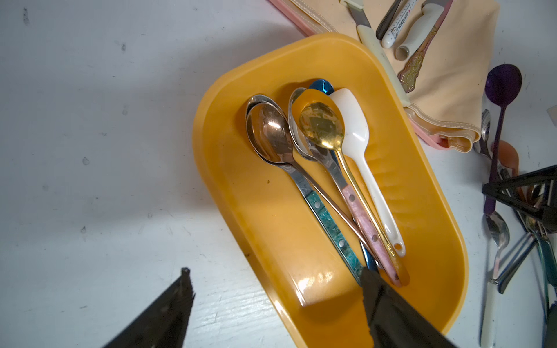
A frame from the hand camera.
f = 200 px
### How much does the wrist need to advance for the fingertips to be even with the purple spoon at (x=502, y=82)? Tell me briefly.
Something like 25.9 centimetres.

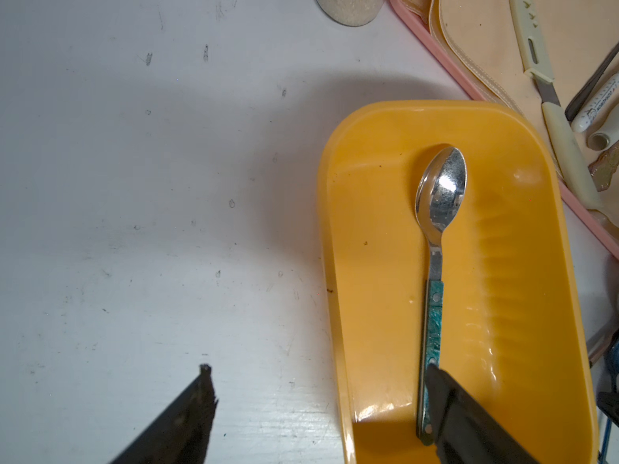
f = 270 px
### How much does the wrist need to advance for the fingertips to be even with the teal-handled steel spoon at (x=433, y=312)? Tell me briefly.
Something like 9.7 centimetres.

